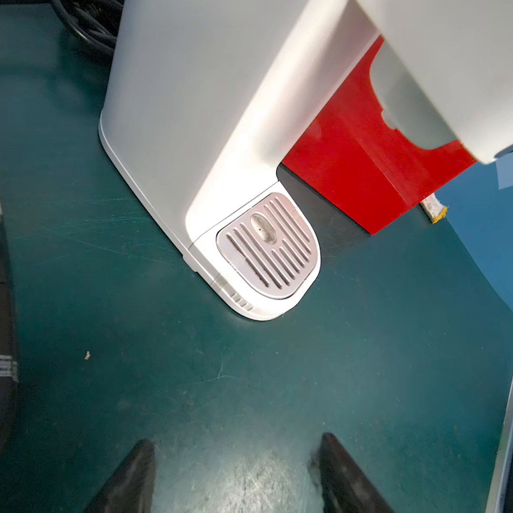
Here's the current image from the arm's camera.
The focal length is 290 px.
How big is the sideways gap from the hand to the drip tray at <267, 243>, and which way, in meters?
0.024m to the right.

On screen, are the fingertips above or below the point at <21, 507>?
Above.

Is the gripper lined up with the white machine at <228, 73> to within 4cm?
No.

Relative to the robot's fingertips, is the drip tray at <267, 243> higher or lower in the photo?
Higher.

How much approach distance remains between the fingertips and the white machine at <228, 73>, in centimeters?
8.6cm.

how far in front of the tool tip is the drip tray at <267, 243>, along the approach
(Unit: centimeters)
13.9cm.

